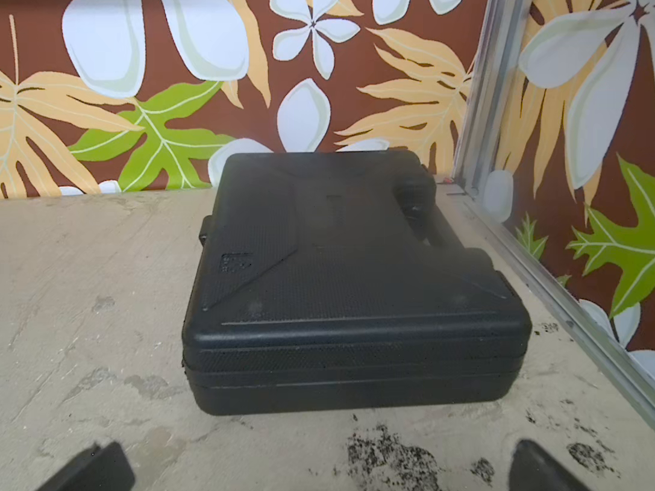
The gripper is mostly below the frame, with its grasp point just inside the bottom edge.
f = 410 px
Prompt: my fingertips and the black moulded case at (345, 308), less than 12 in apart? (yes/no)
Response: yes

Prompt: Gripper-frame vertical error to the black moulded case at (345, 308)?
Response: 1.6 in down

